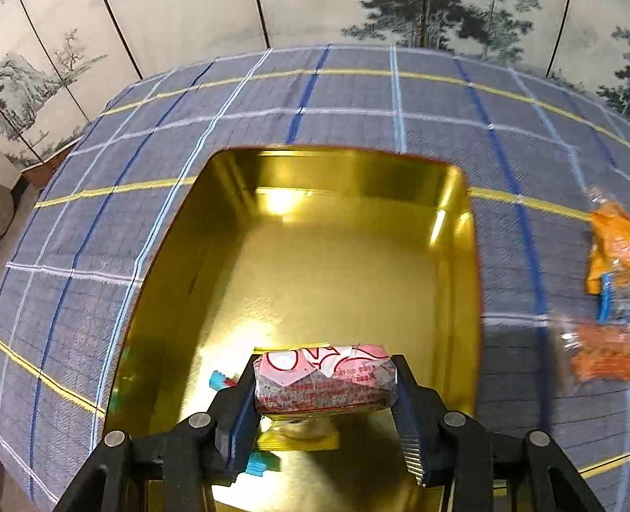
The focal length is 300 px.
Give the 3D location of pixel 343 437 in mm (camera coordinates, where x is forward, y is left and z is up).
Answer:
(142, -15, -99)

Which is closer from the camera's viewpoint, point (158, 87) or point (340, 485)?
point (340, 485)

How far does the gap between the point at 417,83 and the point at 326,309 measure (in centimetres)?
31.5

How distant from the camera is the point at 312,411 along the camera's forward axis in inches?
3.53

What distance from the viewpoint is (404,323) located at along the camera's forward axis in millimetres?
173

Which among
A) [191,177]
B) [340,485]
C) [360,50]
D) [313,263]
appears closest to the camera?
[340,485]

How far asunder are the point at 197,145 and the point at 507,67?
504 mm

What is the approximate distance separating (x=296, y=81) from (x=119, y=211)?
0.265 m

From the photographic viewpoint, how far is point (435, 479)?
54 mm

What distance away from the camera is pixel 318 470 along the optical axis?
13.4 cm

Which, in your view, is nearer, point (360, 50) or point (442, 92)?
point (442, 92)

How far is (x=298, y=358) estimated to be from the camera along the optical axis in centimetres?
9.6

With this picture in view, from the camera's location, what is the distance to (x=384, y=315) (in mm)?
177

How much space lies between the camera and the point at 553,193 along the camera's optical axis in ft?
0.695

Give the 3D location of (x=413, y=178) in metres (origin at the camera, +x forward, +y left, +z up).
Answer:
(0.190, -0.065, 0.053)

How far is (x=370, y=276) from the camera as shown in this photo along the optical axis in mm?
192

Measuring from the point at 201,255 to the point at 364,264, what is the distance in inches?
4.53

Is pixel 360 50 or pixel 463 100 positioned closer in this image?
pixel 463 100

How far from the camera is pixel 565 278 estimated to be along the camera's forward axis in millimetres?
170

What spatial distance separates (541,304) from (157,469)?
0.229 m

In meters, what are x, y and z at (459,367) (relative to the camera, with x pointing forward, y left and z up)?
(0.133, -0.074, -0.056)

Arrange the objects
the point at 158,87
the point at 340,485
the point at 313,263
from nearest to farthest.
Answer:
1. the point at 340,485
2. the point at 313,263
3. the point at 158,87

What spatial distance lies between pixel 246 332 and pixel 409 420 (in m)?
0.128
